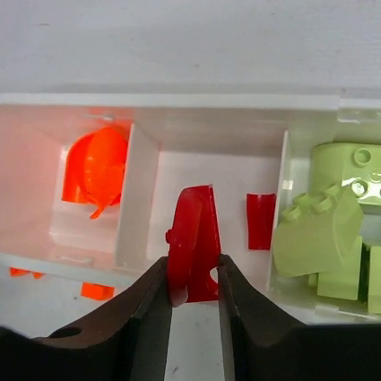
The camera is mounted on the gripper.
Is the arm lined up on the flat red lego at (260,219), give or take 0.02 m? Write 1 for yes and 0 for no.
0
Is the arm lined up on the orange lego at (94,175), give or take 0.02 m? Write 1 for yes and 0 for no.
0
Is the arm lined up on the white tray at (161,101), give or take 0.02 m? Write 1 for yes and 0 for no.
0
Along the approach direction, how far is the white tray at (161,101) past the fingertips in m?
Approximately 0.075 m.
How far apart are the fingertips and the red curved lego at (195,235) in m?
The fingertips are 0.021 m from the red curved lego at (195,235).
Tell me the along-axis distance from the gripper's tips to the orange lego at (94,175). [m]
0.064 m along the approach axis.
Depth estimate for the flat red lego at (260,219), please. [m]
That's 0.202 m.
